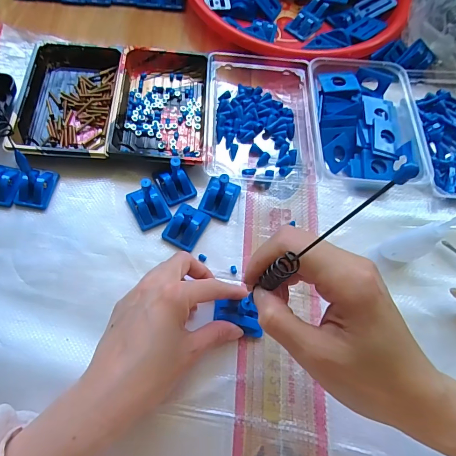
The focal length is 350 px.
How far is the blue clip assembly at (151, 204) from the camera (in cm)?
34.6
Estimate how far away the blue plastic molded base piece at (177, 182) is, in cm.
35.7
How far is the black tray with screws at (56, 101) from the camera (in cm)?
40.7
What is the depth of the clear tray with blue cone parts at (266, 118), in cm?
39.9
